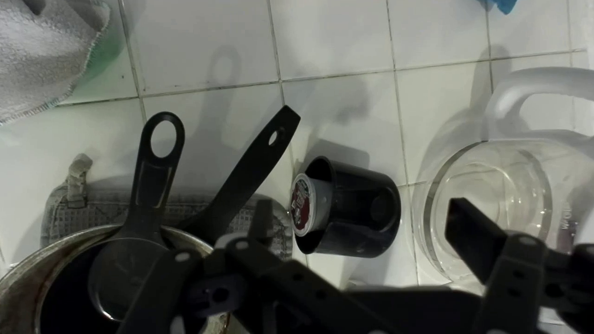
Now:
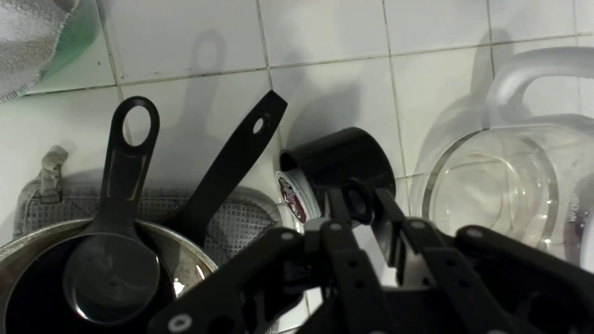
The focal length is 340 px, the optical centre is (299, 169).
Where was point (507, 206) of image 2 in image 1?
[504, 213]
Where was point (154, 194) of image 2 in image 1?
[173, 200]
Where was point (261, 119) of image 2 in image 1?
[275, 132]
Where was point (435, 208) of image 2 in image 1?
[436, 215]
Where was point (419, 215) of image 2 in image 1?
[421, 222]
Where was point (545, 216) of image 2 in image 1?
[538, 225]
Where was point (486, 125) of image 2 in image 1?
[484, 137]
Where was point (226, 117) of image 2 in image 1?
[240, 127]
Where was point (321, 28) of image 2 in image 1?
[330, 44]
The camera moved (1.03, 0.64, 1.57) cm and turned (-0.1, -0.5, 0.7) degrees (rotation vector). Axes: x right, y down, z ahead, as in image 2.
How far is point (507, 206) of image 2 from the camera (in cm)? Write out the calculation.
In image 1: (504, 213)
Lens distortion: small
Corrected for the turn = (504, 213) rotated by (0.1, 0.5, -0.7) degrees = (509, 210)
Disparity in y = 210 - 206 = 4 px, too small to triangulate
Estimated depth ~ 32.7 cm
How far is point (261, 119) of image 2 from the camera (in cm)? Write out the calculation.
In image 1: (275, 132)
Lens distortion: small
Corrected for the turn = (275, 132) rotated by (0.1, 0.5, -0.7) degrees = (278, 132)
Disparity in x = 278 - 261 = 17 px
Pixels from centre = 278 - 299 = -21 px
Depth = (focal length * move right - pixels from centre * move ahead) / disparity = (340 * 1.03 - (-21) * 1.57) / 17 = (350.2 - (-32.97)) / 17 = 383.17 / 17 = 22.5 cm
